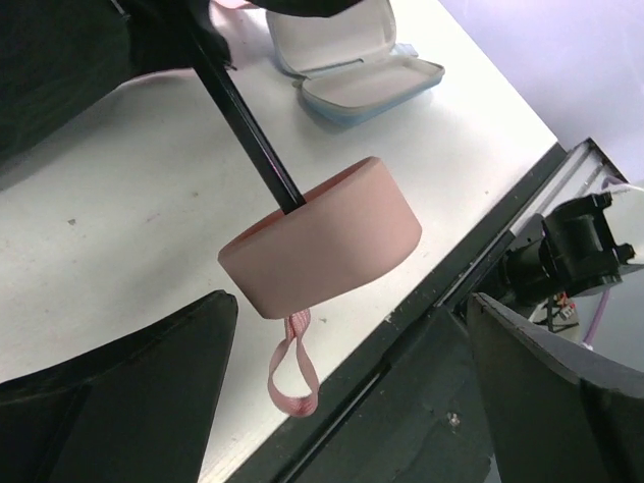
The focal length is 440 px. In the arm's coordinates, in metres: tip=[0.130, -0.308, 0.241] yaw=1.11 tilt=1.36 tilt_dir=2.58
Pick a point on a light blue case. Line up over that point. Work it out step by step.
Light blue case: pixel (364, 75)
Going straight down, the gripper lands at: (227, 387)
Gap right in the picture ≈ 0.100 m
Gap up in the picture ≈ 0.347 m
Picture right, in the arm's axes = (cos(yaw), sin(yaw)) = (cos(1.11), sin(1.11)) = (0.445, 0.896)
Picture up, in the arm's axes = (-sin(yaw), cos(yaw)) = (-0.896, 0.445)
Move = gap right * picture right + gap up * picture up = 0.100 * (0.445, 0.896) + 0.347 * (-0.896, 0.445) = (-0.266, 0.244) m
Target = tip + move = (0.130, -0.308) + (-0.266, 0.244) = (-0.136, -0.064) m
Distance to move = sqrt((-0.266)^2 + 0.244^2) = 0.361 m
Lined up before the move (within 0.02 m)? 0.361 >= 0.02, so no
